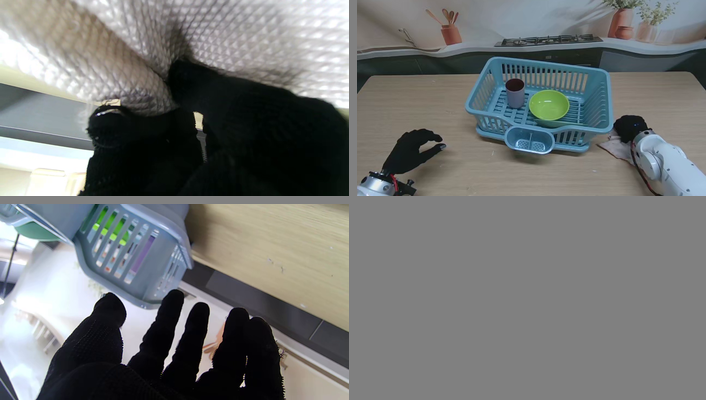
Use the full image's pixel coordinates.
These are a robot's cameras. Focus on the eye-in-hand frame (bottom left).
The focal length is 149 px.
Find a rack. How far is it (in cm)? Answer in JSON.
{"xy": [152, 258], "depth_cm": 24.4}
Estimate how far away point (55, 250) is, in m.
0.911
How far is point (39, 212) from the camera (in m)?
0.201
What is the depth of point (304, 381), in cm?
44.3
